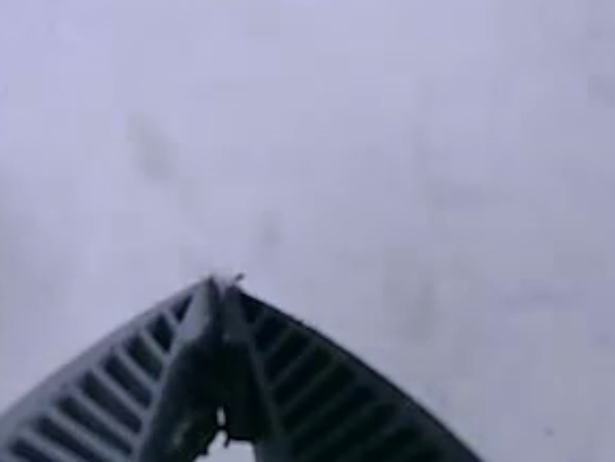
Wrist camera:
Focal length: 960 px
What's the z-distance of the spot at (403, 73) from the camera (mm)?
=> 175 millimetres
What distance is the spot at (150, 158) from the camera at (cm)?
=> 16.0 centimetres
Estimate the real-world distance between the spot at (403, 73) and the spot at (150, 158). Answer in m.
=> 0.049 metres
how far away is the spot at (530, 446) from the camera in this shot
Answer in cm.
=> 17.2 centimetres
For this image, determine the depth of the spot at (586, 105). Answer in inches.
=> 7.2 inches
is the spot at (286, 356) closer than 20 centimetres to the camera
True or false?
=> true
